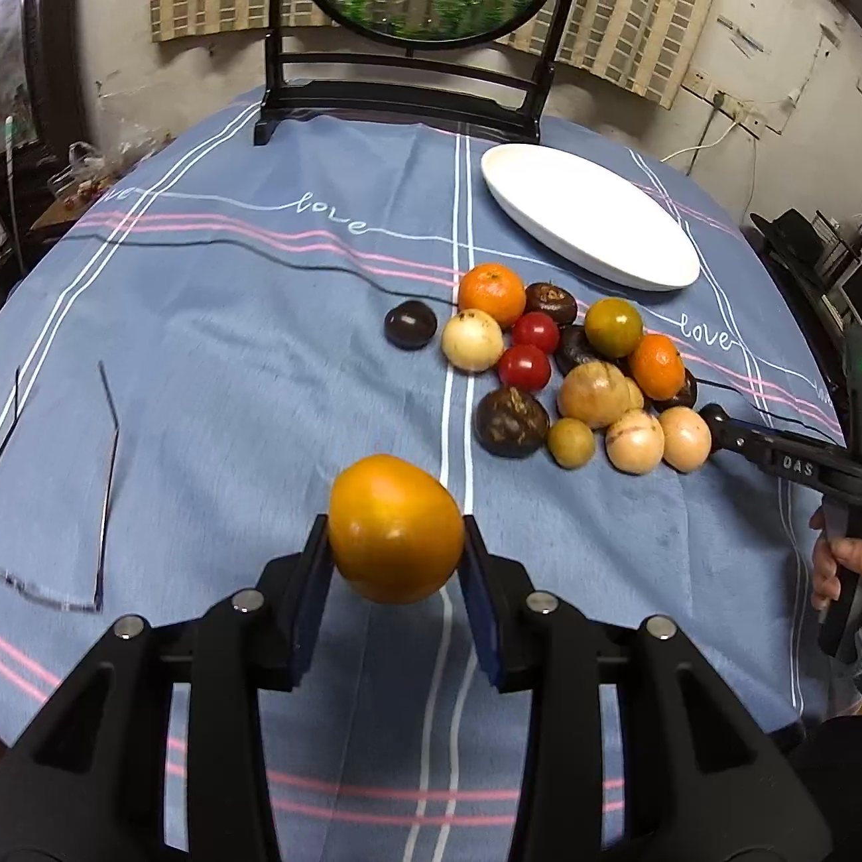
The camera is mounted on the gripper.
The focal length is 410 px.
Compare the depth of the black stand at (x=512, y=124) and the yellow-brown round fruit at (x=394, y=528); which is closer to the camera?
The yellow-brown round fruit

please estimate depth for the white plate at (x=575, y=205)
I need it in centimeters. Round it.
Roughly 38 centimeters

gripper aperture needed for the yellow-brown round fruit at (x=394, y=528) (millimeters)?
Roughly 36 millimeters

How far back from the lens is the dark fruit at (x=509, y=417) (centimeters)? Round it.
Roughly 21 centimeters

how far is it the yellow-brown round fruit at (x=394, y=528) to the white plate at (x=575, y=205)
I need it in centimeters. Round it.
Roughly 44 centimeters

